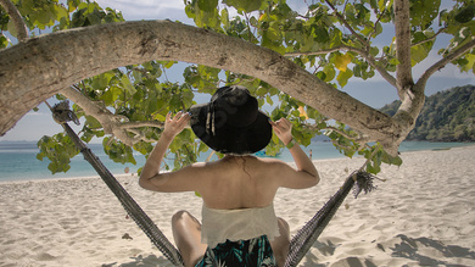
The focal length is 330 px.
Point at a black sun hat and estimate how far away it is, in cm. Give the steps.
Position in the image: (232, 122)
Edge pixels: (191, 109), (270, 135)
Size in the image = √((270 − 191)² + (135 − 109)²) = 83 px
Physical size ≈ 36.0 cm
Depth = focal length × physical size / size in the image = 330 × 36.0 / 83 = 143.1 cm
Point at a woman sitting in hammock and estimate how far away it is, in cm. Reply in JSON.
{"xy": [232, 195], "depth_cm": 148.9}
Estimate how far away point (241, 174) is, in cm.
147.3
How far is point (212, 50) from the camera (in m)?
1.093
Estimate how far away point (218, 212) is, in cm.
149.5
